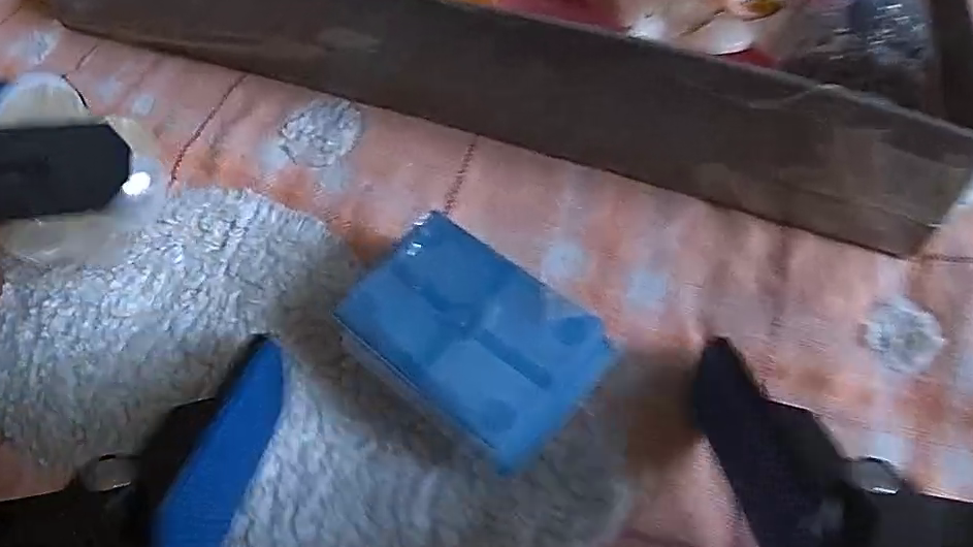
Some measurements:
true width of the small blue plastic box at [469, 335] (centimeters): 2.9
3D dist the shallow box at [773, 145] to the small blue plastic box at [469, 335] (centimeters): 7.1
